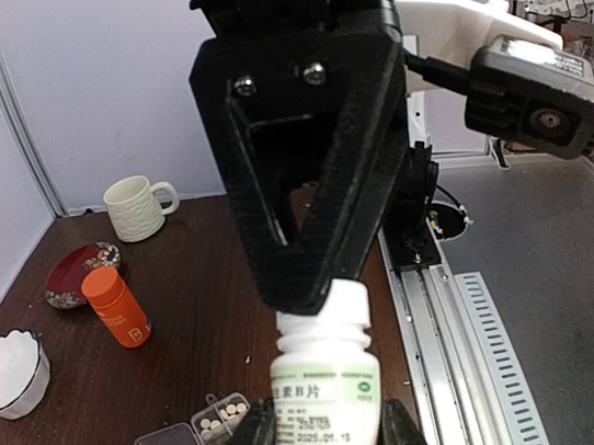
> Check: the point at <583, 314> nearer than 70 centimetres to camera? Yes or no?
yes
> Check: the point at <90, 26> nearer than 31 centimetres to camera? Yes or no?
no
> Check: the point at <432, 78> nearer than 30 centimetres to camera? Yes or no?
yes
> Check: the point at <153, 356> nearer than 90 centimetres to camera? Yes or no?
yes
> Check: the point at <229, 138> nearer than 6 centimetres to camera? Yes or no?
no
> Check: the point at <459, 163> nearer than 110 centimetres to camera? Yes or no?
yes
